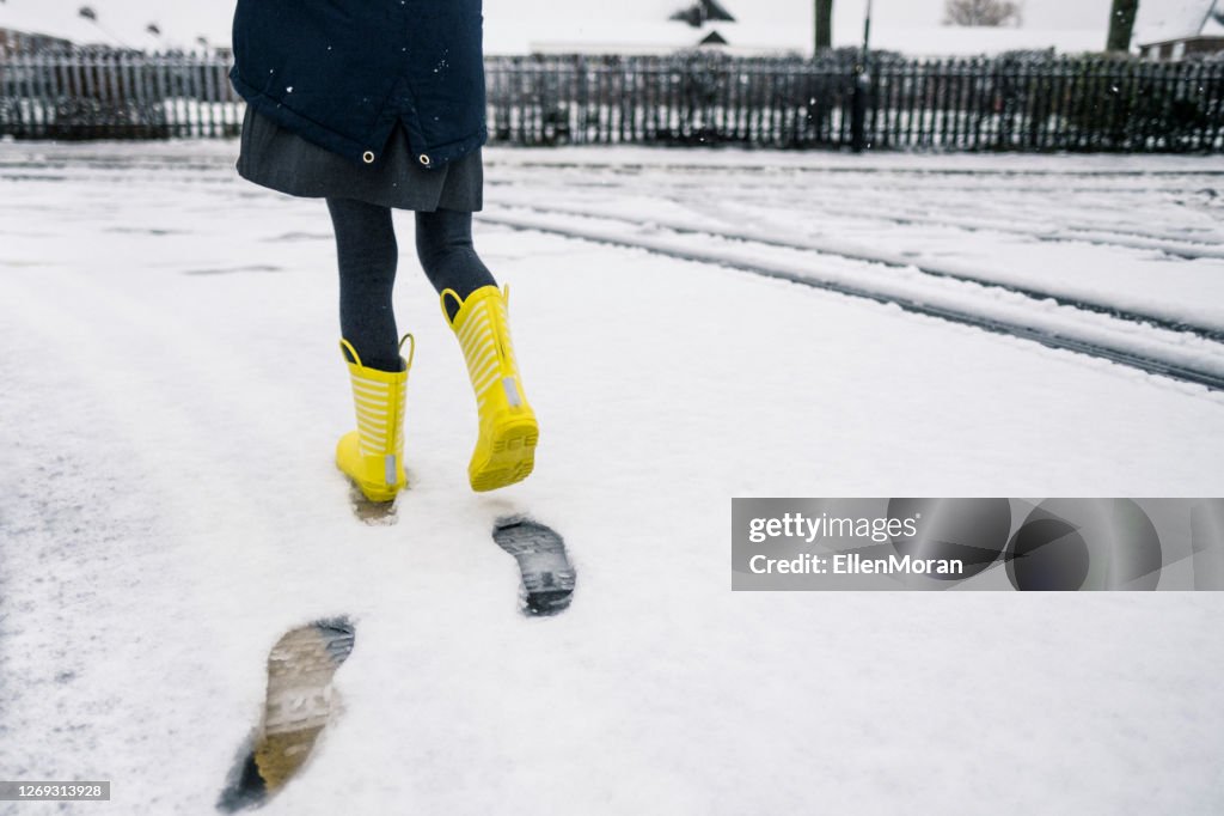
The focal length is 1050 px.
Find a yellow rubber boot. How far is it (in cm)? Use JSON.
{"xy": [494, 391], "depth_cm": 131.5}
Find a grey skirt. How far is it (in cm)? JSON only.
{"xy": [353, 180], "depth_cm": 128.9}
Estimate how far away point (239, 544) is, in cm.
126.7
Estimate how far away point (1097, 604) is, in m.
1.172
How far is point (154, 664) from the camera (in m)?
1.051
